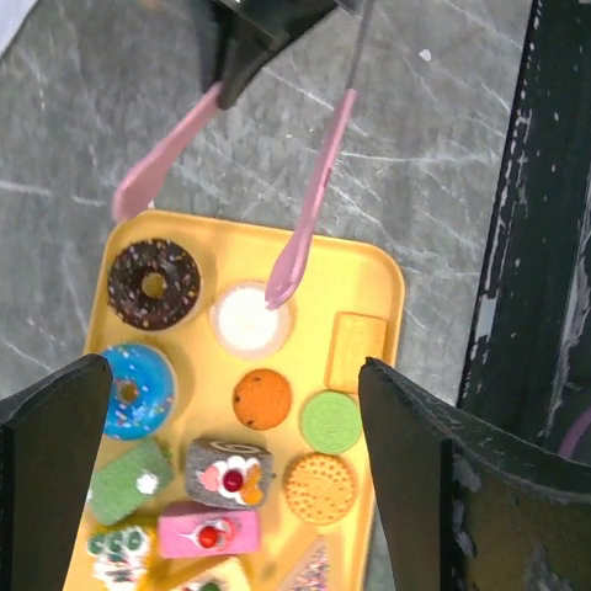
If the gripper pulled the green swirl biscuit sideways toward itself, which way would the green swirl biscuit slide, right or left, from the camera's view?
left
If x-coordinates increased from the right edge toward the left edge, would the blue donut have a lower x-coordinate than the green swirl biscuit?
no
